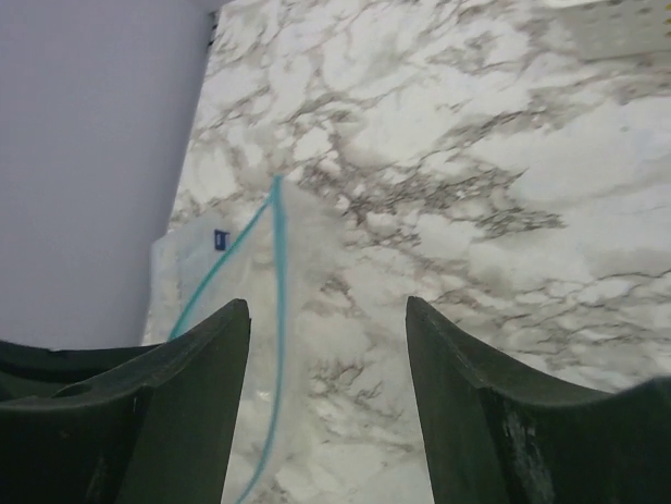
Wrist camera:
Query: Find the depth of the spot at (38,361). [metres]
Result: 0.160
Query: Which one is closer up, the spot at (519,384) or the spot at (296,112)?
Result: spot at (519,384)
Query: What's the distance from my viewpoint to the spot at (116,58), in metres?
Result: 0.635
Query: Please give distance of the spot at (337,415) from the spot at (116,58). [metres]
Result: 0.596
